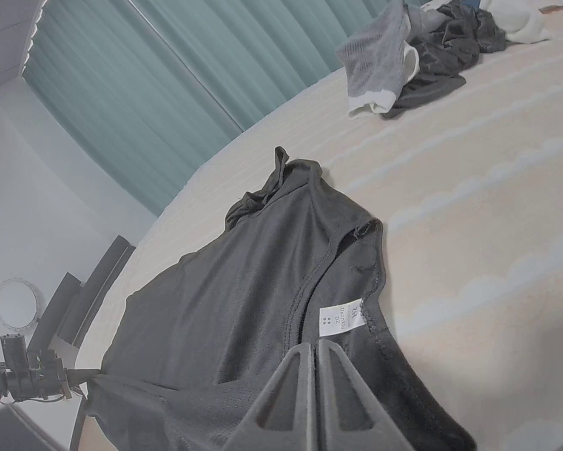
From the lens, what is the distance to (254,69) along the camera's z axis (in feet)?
4.351

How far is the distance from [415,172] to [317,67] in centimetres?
147.6

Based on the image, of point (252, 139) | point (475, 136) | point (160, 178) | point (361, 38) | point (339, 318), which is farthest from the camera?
point (160, 178)

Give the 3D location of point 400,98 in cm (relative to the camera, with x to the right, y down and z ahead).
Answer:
(15.6, -17.3, 24.6)

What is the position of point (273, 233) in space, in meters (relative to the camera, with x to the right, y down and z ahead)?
(-0.008, 0.009, 0.233)

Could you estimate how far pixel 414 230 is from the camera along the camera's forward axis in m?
0.139

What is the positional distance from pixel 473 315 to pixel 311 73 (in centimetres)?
161.2

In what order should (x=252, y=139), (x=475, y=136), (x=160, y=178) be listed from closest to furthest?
1. (x=475, y=136)
2. (x=252, y=139)
3. (x=160, y=178)

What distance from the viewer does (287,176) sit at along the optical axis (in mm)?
332

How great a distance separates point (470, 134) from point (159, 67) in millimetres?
1975

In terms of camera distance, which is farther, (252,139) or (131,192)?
(131,192)

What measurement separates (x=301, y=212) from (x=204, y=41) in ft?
5.509

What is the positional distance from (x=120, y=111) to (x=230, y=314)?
7.506 ft

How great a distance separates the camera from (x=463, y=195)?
127 millimetres

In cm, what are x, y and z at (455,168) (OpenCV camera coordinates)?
(14.2, -4.8, 14.5)

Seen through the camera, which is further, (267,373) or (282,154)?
(282,154)

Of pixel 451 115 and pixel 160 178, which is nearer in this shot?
pixel 451 115

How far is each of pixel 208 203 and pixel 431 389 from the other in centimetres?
59.5

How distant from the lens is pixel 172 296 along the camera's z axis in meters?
0.322

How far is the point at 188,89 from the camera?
146.7 centimetres

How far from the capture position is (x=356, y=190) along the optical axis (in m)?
0.213

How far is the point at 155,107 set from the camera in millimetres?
1588

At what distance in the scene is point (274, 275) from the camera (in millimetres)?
199
